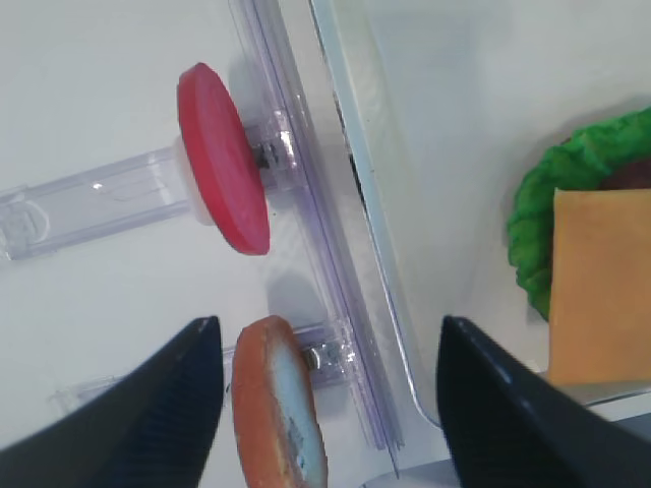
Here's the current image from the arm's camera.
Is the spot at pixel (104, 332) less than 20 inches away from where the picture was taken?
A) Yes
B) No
A)
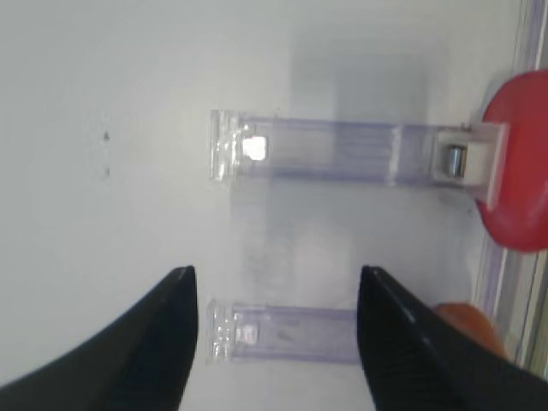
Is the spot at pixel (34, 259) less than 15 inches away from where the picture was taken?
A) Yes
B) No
A)
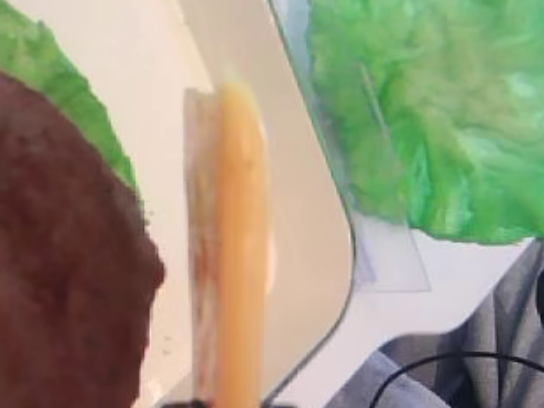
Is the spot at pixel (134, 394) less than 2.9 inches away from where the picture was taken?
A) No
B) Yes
A)
